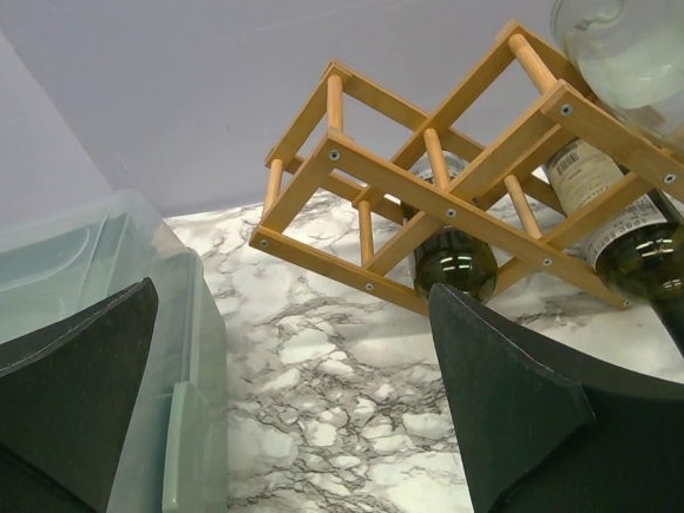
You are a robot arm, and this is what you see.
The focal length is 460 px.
**To blur out the part of the wine rack at [564, 114] for privacy, which half of the image can stay sharp, right or left?**
left

**Is the wine rack at [564, 114]'s pixel x-coordinate less than half the image width?**
no

